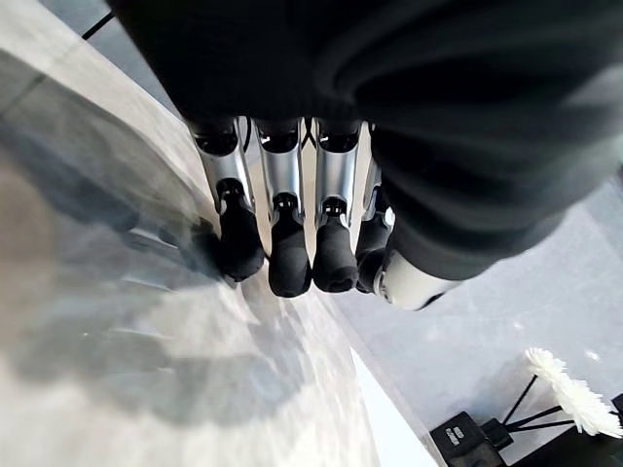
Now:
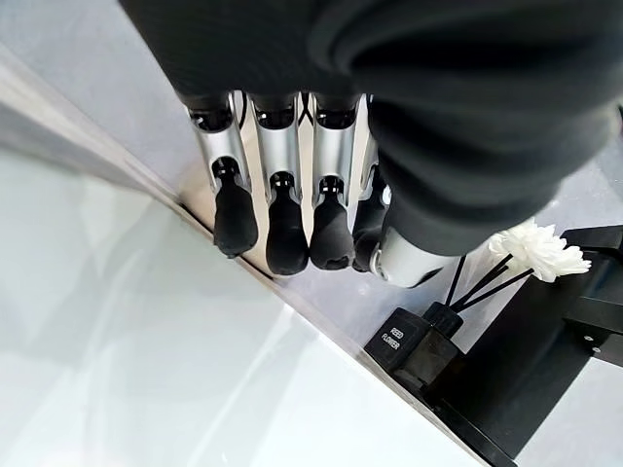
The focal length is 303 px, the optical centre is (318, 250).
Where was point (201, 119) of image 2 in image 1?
on the gripper
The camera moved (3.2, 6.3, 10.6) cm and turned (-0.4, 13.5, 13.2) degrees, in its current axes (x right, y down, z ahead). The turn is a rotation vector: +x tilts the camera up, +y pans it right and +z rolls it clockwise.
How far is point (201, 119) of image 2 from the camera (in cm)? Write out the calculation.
Match in image 1: it moves with the camera, so can't triangulate
Depth by eye ≈ 11.5 cm
